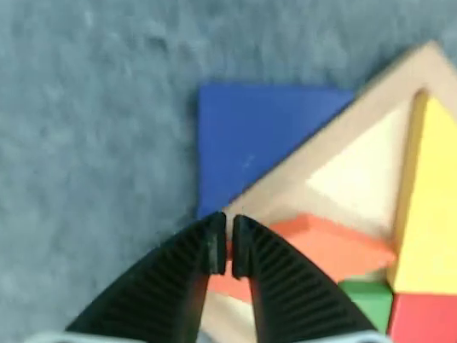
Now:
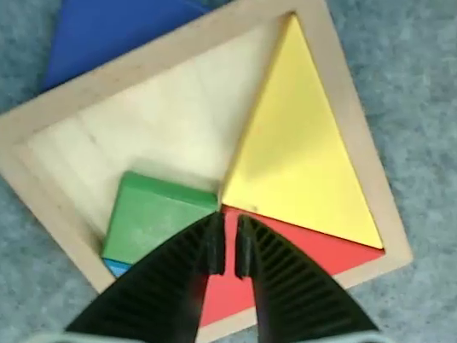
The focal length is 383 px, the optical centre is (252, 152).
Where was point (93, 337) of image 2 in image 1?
on the gripper
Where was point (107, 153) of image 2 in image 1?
hidden
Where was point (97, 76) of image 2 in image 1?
[247, 191]
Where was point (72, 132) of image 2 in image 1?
hidden
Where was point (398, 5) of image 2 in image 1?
out of view
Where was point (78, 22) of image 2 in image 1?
[216, 149]
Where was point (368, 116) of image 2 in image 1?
out of view
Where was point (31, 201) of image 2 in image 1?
[217, 325]
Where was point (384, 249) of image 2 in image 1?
out of view
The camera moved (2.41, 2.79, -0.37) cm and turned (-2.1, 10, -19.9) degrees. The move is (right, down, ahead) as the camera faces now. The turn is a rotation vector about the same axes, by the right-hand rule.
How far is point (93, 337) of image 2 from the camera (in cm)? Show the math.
Same point in image 1: it moves with the camera, so can't triangulate
Estimated depth ≈ 7.3 cm
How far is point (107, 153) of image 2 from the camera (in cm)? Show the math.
Same point in image 1: hidden, so can't triangulate
Estimated depth ≈ 13.9 cm
